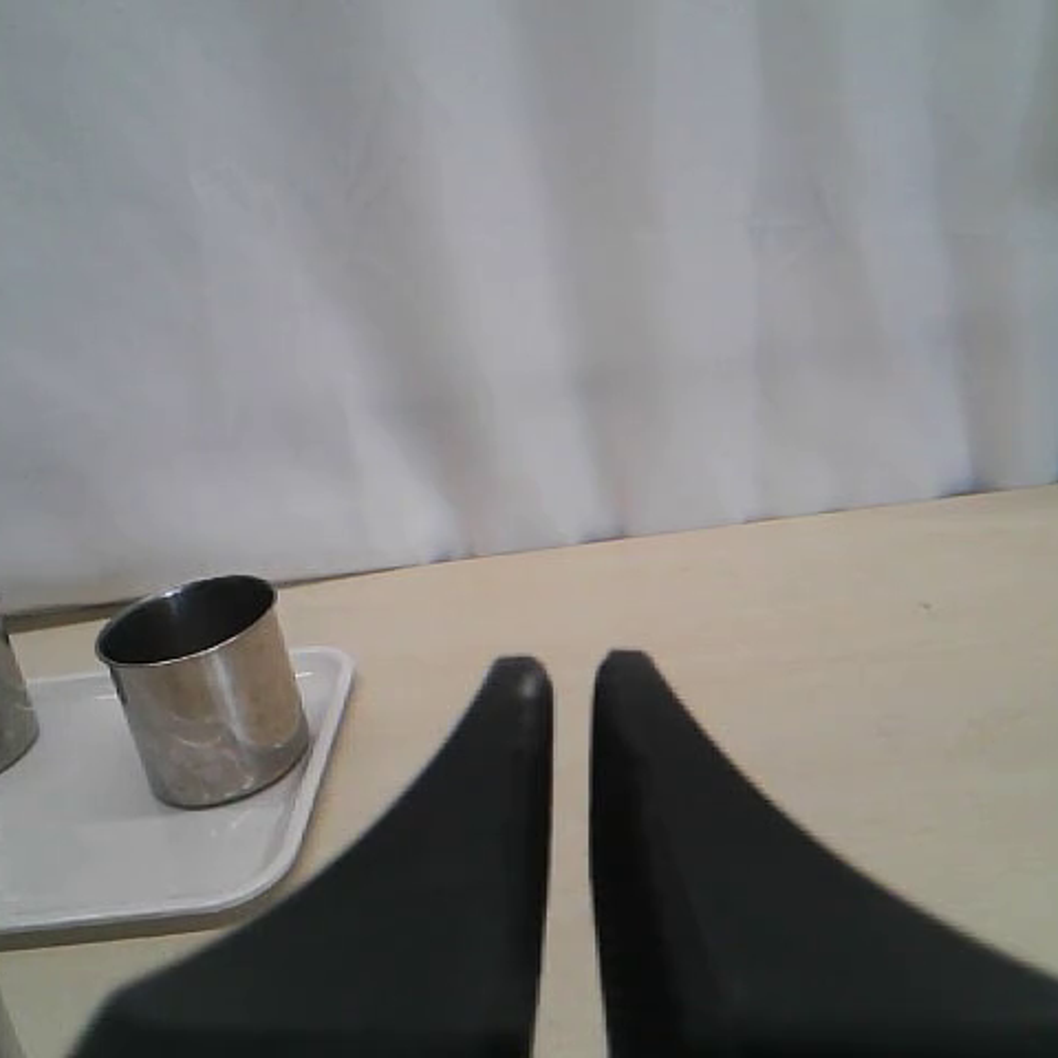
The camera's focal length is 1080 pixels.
Poking the tray @ (62, 843) so it moves away from the image's vertical centre line: left or right side? Right.
Does the shiny round steel mug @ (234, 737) lie within pixel columns 0 to width / 2? Yes.
Suppose the tray @ (62, 843) moved straight down the image without any sideways drift. Would it end up in the left half of the frame? Yes.
